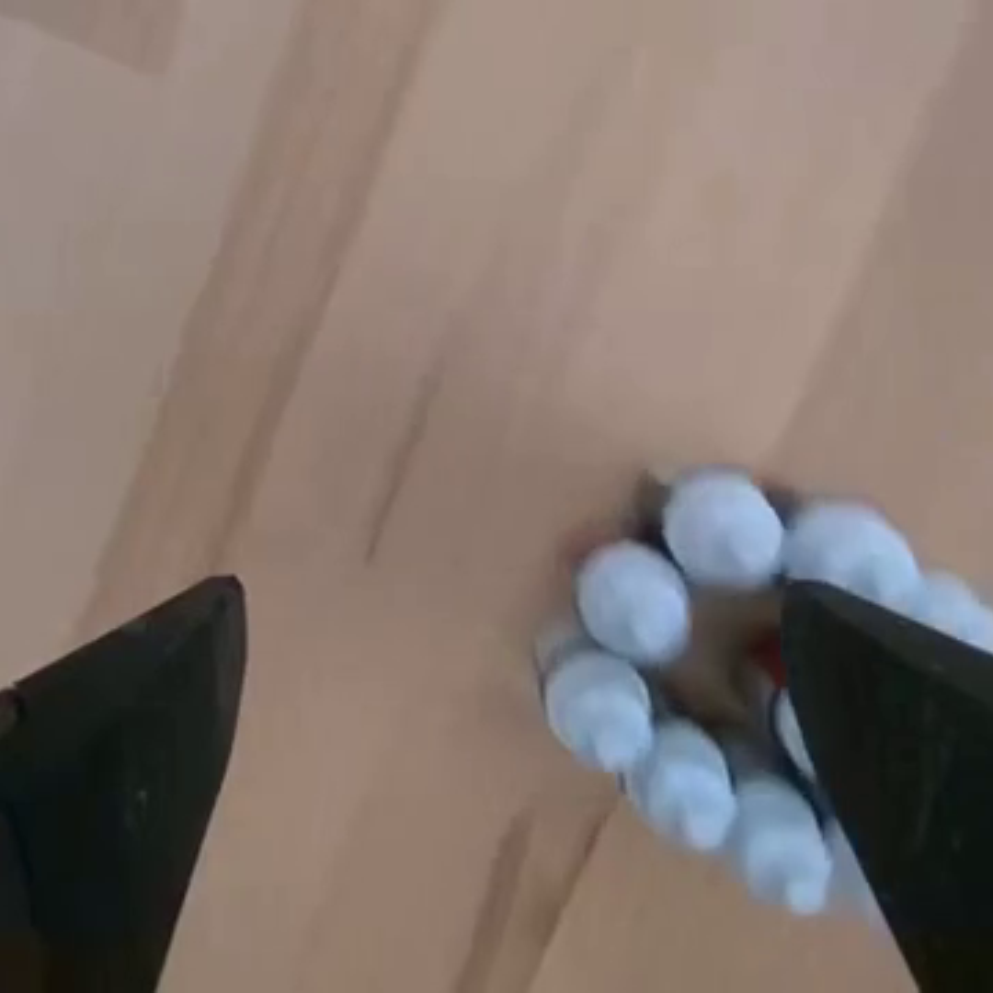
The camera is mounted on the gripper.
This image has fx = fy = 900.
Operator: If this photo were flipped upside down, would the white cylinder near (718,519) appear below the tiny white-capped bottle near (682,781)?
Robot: Yes.
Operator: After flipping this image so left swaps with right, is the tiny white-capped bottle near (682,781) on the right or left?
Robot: Left.
